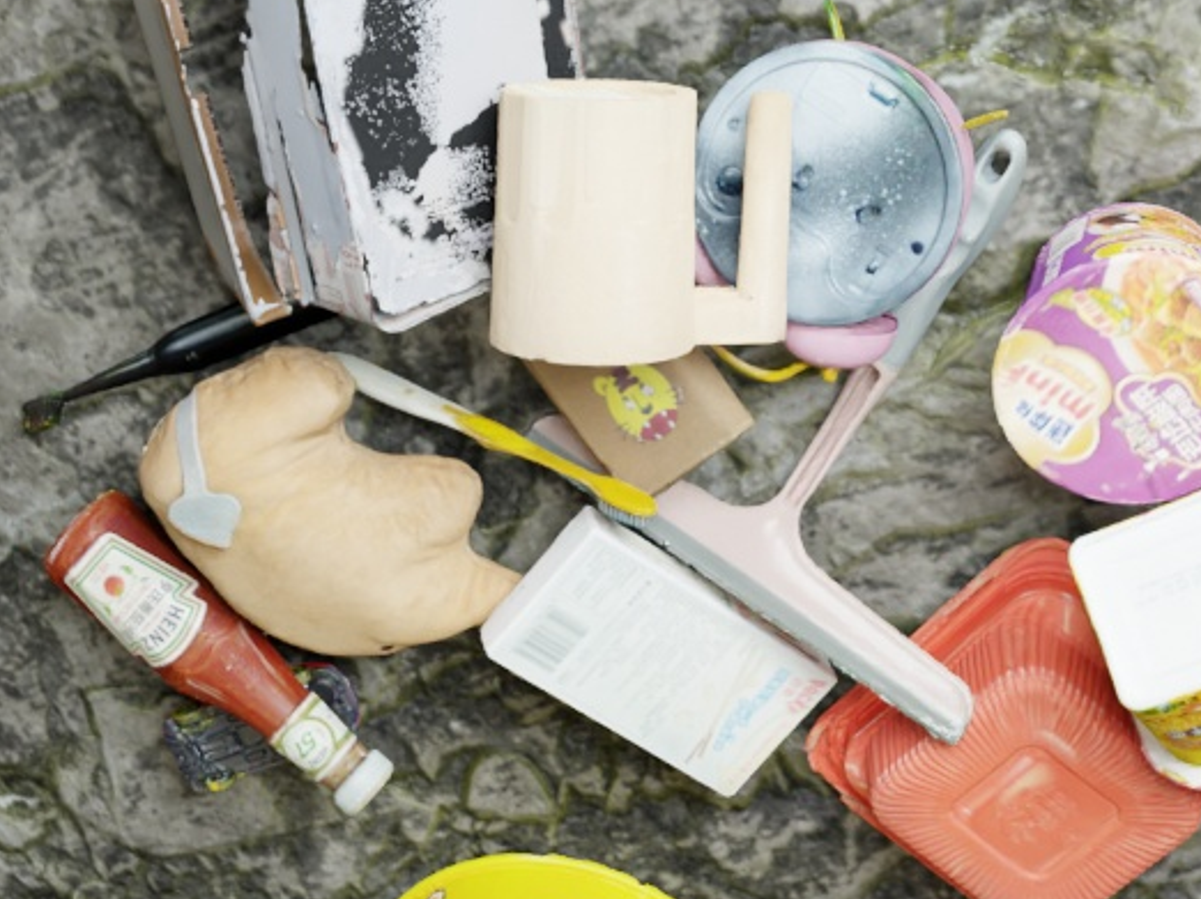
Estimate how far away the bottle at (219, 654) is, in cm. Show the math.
Opposite edges: (71, 520), (361, 810)
Actual size ≈ 20.9 cm
Apparent size = sqrt((361 - 71)^2 + (810 - 520)^2) = 410 px
Focal length ≈ 2110 px
Depth = focal length * actual size / apparent size = 2110 * 20.9 / 410 = 107.6 cm
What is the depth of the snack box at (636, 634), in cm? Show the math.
Opposite edges: (527, 572), (788, 737)
Actual size ≈ 14.9 cm
Apparent size = sqrt((788 - 527)^2 + (737 - 572)^2) = 309 px
Depth = focal length * actual size / apparent size = 2110 * 14.9 / 309 = 101.7 cm
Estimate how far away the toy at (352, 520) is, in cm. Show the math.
Opposite edges: (193, 390), (478, 627)
Actual size ≈ 18.1 cm
Apparent size = sqrt((478 - 193)^2 + (627 - 390)^2) = 371 px
Depth = focal length * actual size / apparent size = 2110 * 18.1 / 371 = 102.9 cm
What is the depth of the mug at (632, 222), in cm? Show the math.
Opposite edges: (494, 217), (791, 217)
Actual size ≈ 11.9 cm
Apparent size = 791 - 494 = 297 px
Depth = focal length * actual size / apparent size = 2110 * 11.9 / 297 = 84.5 cm
